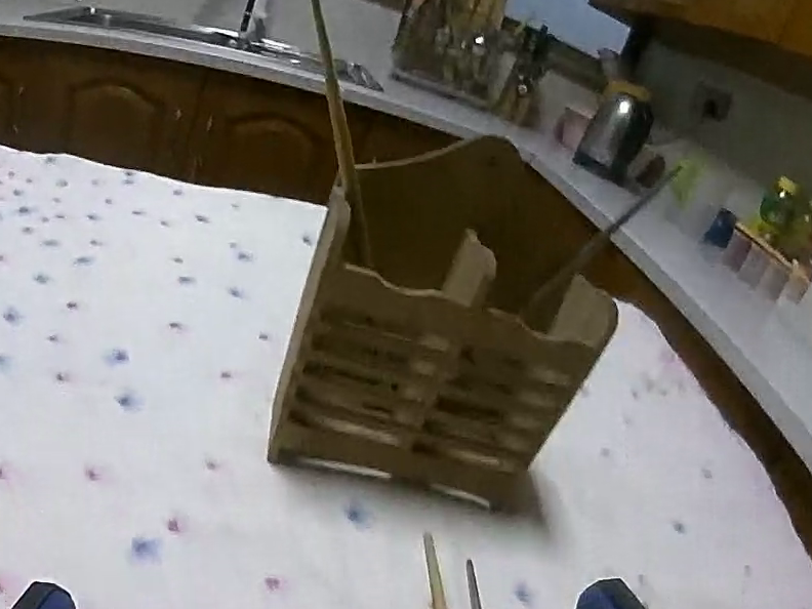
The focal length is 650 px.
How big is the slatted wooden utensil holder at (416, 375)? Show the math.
Actual span ≈ 21.4 cm
Edges: (416, 481), (498, 138)
Span in pixels = sqrt((498 - 416)^2 + (481 - 138)^2) = 353 px
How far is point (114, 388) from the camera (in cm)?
40.4
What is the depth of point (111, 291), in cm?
48.7
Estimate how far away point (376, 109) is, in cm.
138.2
